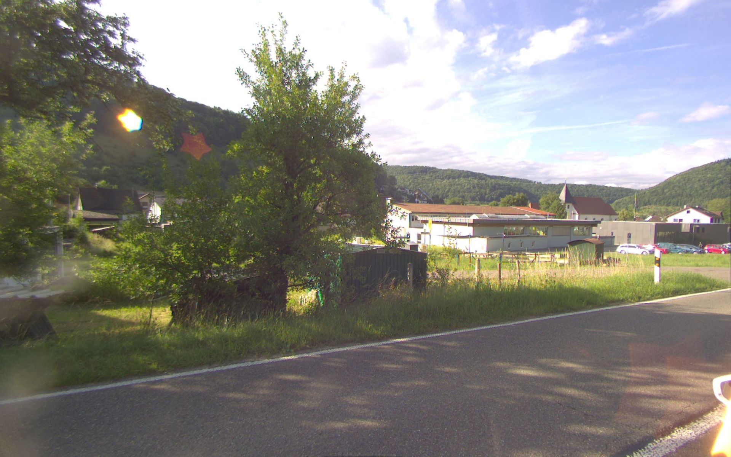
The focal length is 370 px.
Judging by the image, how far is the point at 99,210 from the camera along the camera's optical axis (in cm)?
7189

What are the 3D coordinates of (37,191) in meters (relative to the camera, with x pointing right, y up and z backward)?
(-8.42, 0.96, -9.54)

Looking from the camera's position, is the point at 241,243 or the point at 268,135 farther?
the point at 268,135

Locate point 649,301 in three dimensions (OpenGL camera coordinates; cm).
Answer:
(612, -146, -817)

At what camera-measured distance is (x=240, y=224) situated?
5437mm

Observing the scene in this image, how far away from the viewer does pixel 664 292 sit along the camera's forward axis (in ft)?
31.3

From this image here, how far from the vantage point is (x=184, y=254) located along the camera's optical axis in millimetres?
6987

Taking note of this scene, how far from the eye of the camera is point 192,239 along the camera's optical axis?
651cm

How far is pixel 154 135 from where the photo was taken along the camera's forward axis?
8045mm

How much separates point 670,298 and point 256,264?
909 centimetres

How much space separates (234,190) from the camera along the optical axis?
271 inches

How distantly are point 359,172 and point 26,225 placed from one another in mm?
6972

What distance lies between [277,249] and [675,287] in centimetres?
1056

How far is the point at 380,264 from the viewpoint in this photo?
9.45 meters

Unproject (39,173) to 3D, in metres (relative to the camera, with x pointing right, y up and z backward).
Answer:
(-7.63, 1.29, -8.69)

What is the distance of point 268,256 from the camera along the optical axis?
6.24m

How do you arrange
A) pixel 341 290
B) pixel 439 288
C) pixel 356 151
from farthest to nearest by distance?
1. pixel 439 288
2. pixel 341 290
3. pixel 356 151

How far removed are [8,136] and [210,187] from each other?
22.8 feet

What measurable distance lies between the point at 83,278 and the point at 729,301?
1819 centimetres

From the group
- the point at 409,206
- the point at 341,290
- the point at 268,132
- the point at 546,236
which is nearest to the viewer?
the point at 268,132

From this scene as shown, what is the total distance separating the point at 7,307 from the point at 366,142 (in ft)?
20.8

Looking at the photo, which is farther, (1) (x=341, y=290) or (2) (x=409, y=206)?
(2) (x=409, y=206)

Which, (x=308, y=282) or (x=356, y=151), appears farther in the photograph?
(x=308, y=282)
